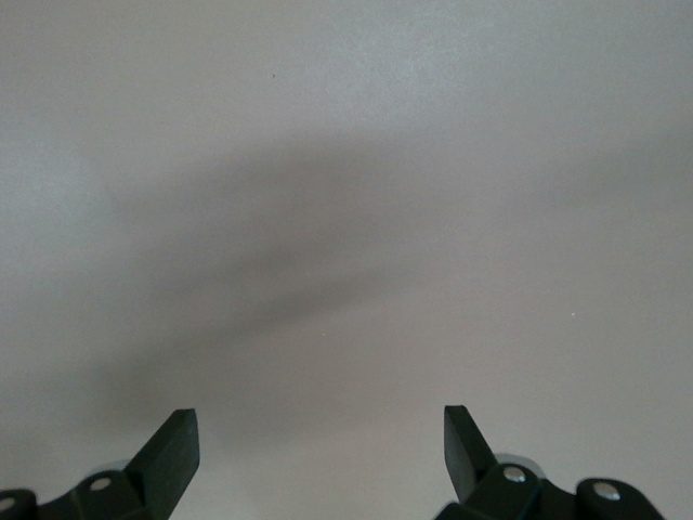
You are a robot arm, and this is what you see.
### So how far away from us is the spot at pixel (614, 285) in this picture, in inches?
14.9 inches

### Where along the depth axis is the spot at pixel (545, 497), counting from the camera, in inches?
3.9 inches

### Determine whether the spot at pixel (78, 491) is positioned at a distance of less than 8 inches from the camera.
yes

